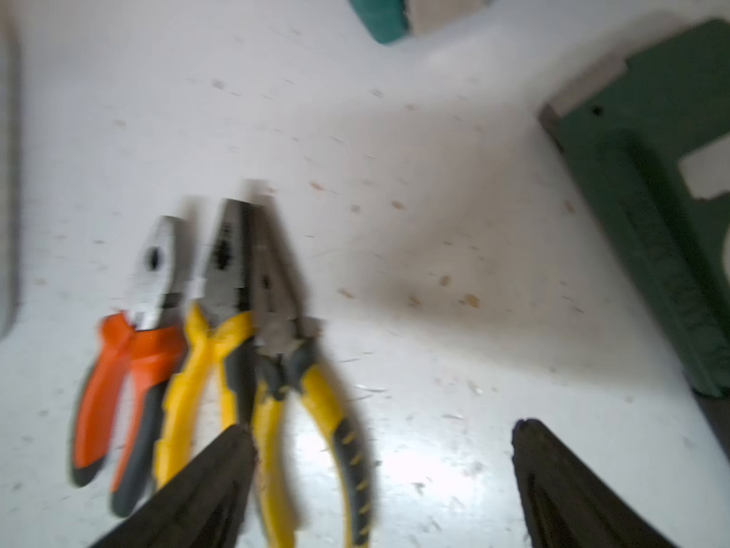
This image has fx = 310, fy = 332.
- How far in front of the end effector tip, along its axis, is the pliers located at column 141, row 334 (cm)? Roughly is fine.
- approx. 7 centimetres
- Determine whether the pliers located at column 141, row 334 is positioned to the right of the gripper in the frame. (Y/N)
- N
